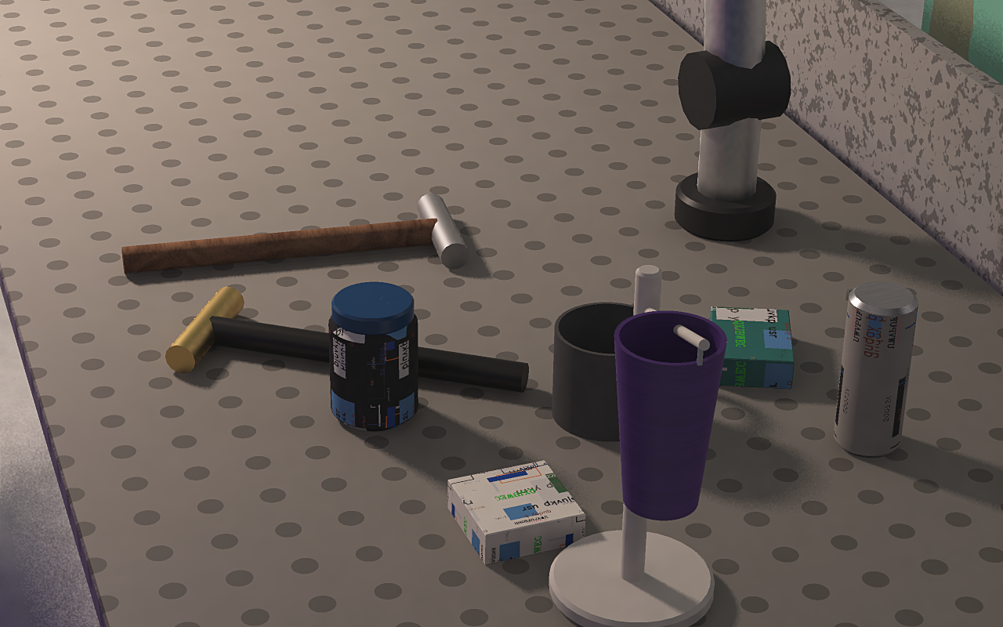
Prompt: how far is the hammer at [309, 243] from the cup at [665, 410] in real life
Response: 2.5ft.

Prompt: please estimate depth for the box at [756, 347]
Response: 5.6ft.

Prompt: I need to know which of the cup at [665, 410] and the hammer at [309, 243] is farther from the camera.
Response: The hammer.

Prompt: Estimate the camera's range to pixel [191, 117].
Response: 7.2ft.

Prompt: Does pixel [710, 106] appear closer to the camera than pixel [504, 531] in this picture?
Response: No.

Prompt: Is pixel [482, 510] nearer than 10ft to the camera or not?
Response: Yes.

